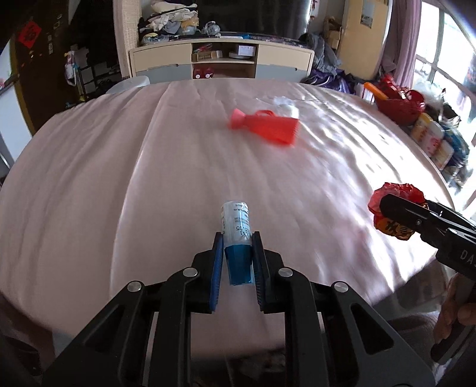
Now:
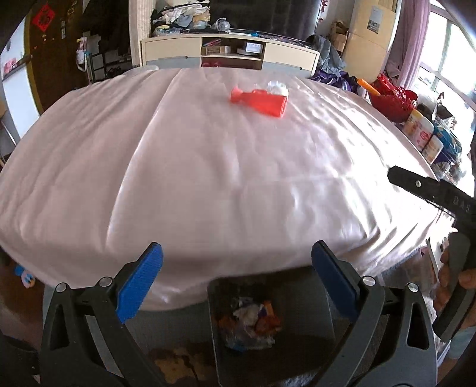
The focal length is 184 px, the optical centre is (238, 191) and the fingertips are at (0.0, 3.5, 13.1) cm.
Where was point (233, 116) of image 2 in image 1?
[236, 151]
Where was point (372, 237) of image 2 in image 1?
[397, 288]
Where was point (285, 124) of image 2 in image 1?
[299, 156]
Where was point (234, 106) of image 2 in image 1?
[235, 135]
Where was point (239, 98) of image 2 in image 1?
[242, 124]
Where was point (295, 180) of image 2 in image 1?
[319, 244]
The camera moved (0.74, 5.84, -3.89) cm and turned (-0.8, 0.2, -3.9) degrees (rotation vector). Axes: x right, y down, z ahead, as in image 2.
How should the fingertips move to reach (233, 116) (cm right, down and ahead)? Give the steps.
In image 1: (236, 151)
Lens distortion: too large to triangulate
Depth ≈ 24.7 cm
Right of the camera ≈ -0.7 cm
Down from the camera ≈ -10.7 cm
Offset = (right, down, depth) − fingertips = (-0.7, -10.7, 24.7) − (0.0, 3.5, 13.1) = (-0.7, -14.2, 11.6) cm
Between the fingers? no
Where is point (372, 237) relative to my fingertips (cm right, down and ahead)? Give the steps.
In image 1: (397, 288)
Lens distortion: too large to triangulate
Depth ≈ 15.7 cm
Right of the camera ≈ 14.7 cm
Down from the camera ≈ 5.0 cm
Offset = (right, down, depth) − fingertips = (14.7, 5.0, 15.7) − (0.0, 3.5, 13.1) = (14.7, 1.5, 2.6) cm
Between the fingers? no
